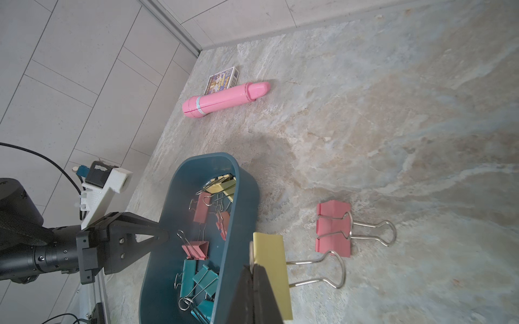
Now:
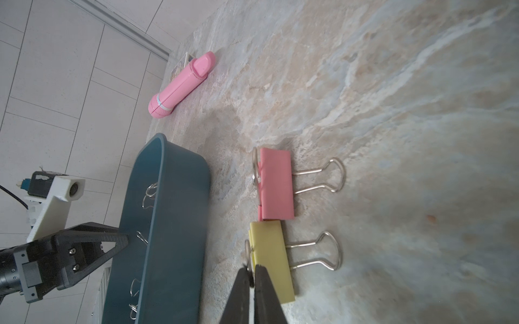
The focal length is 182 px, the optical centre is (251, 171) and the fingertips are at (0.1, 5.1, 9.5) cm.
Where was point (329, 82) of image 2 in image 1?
[388, 161]
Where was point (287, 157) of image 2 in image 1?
[348, 208]
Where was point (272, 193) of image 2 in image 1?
[339, 236]
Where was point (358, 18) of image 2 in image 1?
[418, 122]
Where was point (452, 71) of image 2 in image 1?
[482, 192]
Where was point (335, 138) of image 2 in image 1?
[390, 206]
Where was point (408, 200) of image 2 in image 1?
[442, 266]
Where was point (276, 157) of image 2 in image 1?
[342, 208]
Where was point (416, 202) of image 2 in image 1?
[447, 269]
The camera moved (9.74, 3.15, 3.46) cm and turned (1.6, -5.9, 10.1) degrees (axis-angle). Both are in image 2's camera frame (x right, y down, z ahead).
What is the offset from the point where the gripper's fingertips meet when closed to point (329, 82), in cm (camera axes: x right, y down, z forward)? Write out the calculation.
Same point in image 1: (388, 161)
Lens distortion: small
Without the rotation = (388, 161) rotated by (-1.6, 5.9, -10.1) degrees = (415, 138)
Parallax in x = 415 − 329 = 86 px
Pixels from centre = 415 − 251 = 164 px
Depth = (focal length × move right − pixels from centre × move ahead) ÷ parallax = (182 × 9.74 − 164 × 3.46) ÷ 86 = (1772.68 − 567.44) ÷ 86 = 1205.24 ÷ 86 = 14.0 cm
Right of the camera ≈ 6.0 cm
Down from the camera ≈ -6.4 cm
From the fingertips = (right, down, depth) − fingertips = (6.0, -6.4, 14.0) − (0.1, 5.1, 9.5) = (5.9, -11.5, 4.5) cm
Between the fingers? no
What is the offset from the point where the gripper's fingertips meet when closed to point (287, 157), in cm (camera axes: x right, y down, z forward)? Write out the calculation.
Same point in image 1: (348, 208)
Lens distortion: small
Without the rotation = (348, 208) rotated by (-1.6, 5.9, -10.1) degrees = (380, 195)
Parallax in x = 380 − 287 = 93 px
Pixels from centre = 380 − 251 = 129 px
Depth = (focal length × move right − pixels from centre × move ahead) ÷ parallax = (182 × 9.74 − 129 × 3.46) ÷ 93 = (1772.68 − 446.34) ÷ 93 = 1326.34 ÷ 93 = 14.3 cm
Right of the camera = (x − centre x) × depth ÷ focal length = (287 − 251) × 14.3 ÷ 182 = 2.8 cm
Down from the camera = (y − centre y) × depth ÷ focal length = (157 − 171) × 14.3 ÷ 182 = -1.1 cm
From the fingertips = (right, down, depth) − fingertips = (2.8, -1.1, 14.3) − (0.1, 5.1, 9.5) = (2.7, -6.2, 4.8) cm
Between the fingers? no
